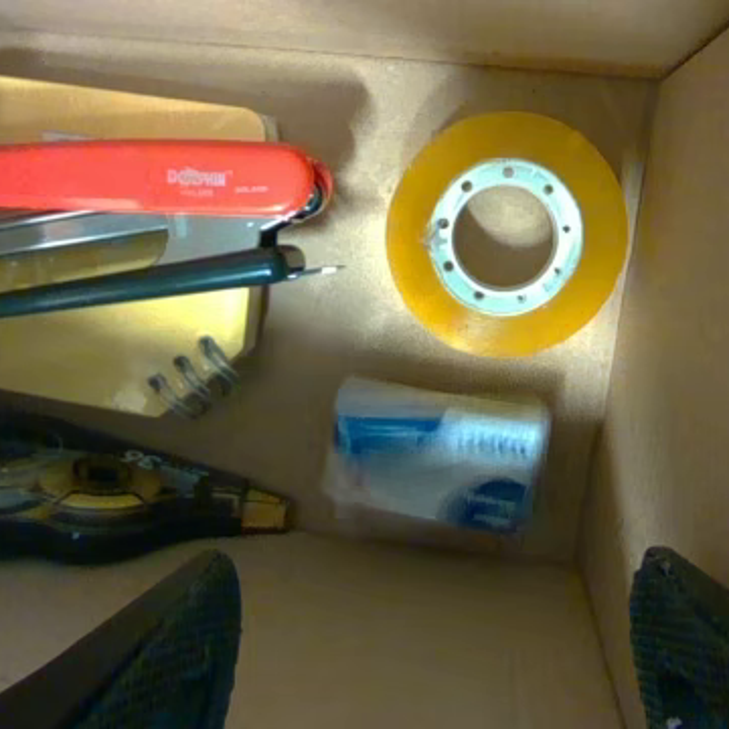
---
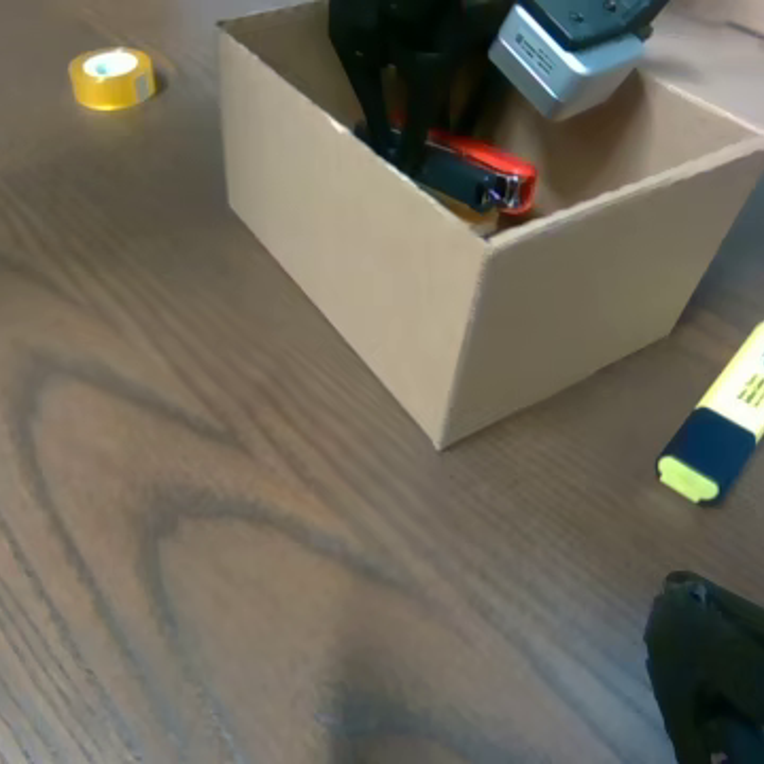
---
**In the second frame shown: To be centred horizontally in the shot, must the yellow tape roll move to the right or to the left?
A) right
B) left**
A

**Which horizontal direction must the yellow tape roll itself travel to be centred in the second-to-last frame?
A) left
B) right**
A

